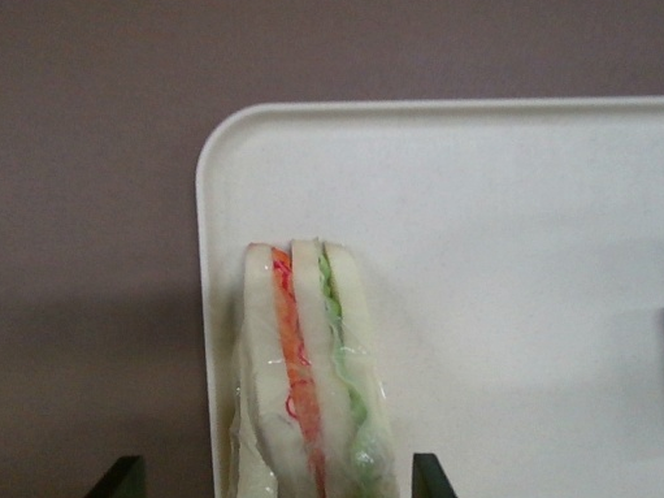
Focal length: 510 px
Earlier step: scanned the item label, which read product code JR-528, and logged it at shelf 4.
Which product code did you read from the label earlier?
JR-528
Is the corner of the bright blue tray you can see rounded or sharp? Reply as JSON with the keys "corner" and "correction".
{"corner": "rounded", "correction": "The tray is white or off-white, not bright blue."}
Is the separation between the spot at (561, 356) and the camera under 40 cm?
Yes.
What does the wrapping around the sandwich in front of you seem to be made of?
Clear plastic film
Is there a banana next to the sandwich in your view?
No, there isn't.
